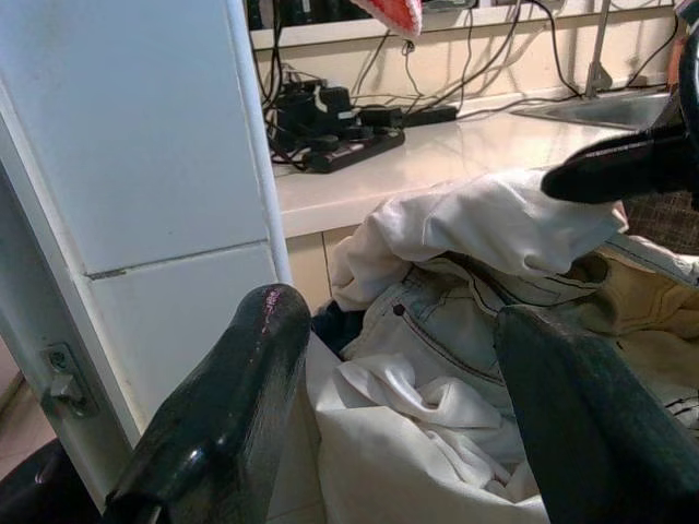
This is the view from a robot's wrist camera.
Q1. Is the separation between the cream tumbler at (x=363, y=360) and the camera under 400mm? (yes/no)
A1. not in the image

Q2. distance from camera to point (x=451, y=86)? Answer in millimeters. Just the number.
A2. 1091

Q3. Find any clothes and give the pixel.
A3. (x=437, y=326)

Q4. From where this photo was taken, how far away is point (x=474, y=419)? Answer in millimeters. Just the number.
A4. 251

